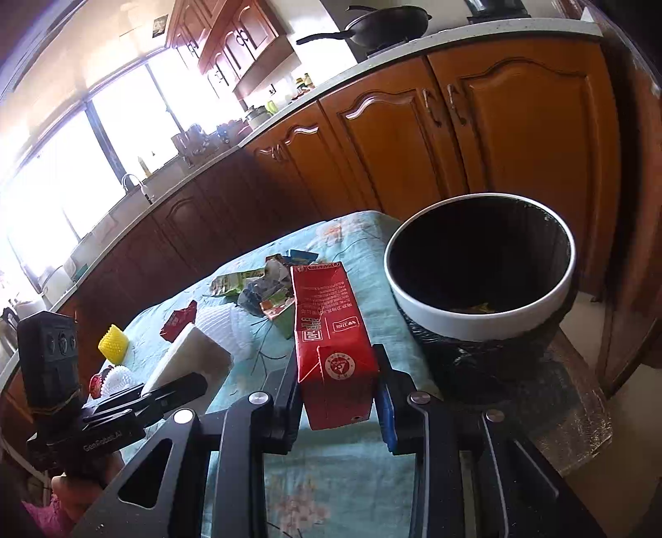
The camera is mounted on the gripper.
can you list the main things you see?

red carton, bin, floral cloth, yellow sponge, wrappers, frying pan, wooden cabinets

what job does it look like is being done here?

clearing trash into a bin

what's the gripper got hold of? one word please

carton

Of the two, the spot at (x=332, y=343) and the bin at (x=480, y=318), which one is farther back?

the bin

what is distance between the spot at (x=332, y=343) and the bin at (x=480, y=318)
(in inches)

4.5 inches

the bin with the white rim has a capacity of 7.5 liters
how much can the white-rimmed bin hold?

the white-rimmed bin can hold 7.5 liters.

